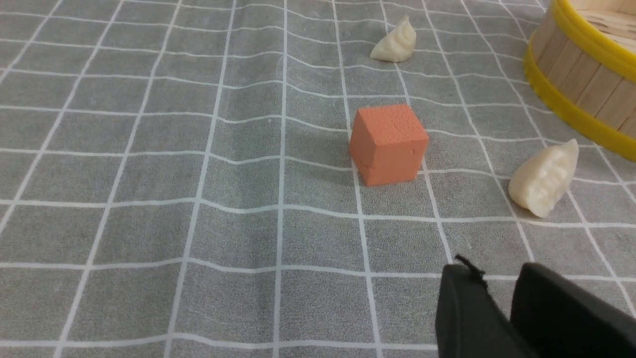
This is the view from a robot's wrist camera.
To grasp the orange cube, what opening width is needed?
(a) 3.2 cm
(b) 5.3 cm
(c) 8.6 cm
(b) 5.3 cm
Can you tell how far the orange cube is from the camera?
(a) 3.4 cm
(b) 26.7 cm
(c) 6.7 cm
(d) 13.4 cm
(b) 26.7 cm
